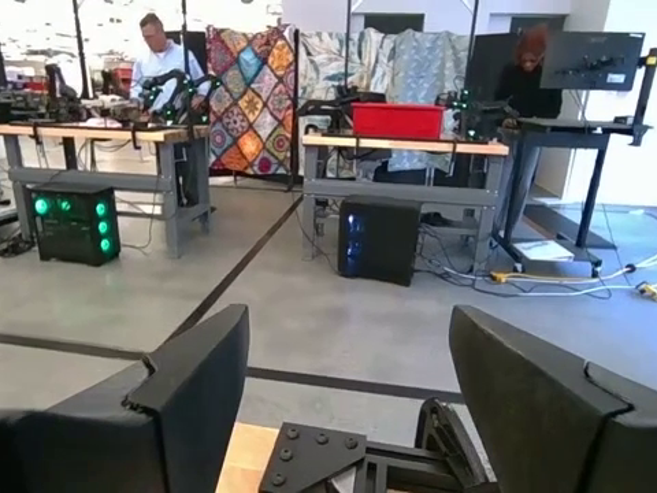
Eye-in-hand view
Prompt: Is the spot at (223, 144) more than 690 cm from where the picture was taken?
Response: Nope

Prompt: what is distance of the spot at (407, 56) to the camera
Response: It's 491.4 cm away.

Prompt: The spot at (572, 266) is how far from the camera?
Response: Roughly 299.1 cm from the viewpoint.

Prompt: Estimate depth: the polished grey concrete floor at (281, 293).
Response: It's roughly 257.6 cm from the lens.

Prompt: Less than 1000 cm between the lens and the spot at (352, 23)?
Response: Yep

